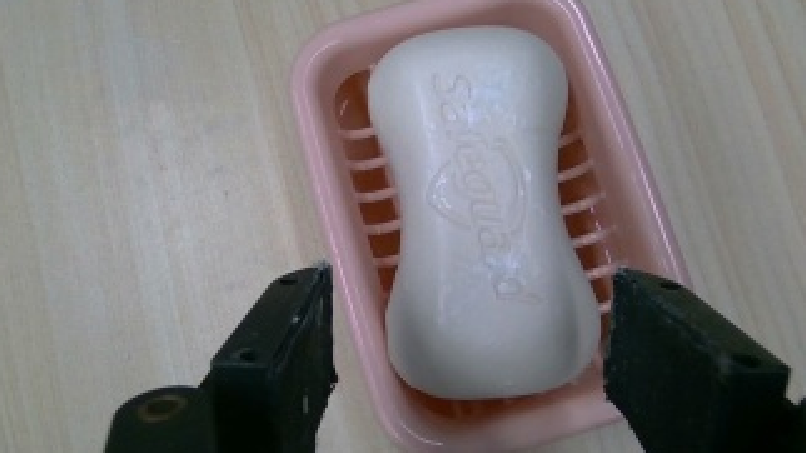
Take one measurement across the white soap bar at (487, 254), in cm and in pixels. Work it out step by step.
Real size: about 8.8 cm
Endpoints: (468, 27), (499, 396)
Size in the image = sqrt((499 - 468)^2 + (396 - 27)^2) = 370 px
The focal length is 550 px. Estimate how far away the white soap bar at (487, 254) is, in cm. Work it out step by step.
Distance from the camera = focal length * real size / size in the image = 550 * 8.8 / 370 = 13.1 cm
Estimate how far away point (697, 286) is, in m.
0.166
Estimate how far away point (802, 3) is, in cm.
17.8
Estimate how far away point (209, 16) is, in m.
0.184
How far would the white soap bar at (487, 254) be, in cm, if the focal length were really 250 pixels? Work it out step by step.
Distance from the camera = focal length * real size / size in the image = 250 * 8.8 / 370 = 5.9 cm
